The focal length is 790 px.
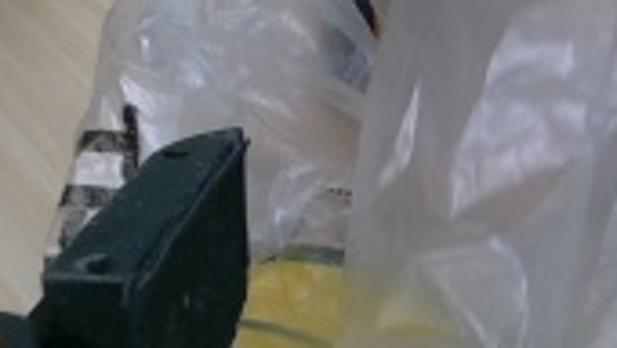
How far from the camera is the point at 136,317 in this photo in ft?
0.228

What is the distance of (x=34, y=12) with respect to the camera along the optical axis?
1.356 ft

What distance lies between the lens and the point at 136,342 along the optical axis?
0.230 feet

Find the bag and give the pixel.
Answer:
[546, 16]

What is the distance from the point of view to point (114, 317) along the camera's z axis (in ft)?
0.227

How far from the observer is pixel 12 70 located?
1.272ft

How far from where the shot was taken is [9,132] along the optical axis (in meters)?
0.362
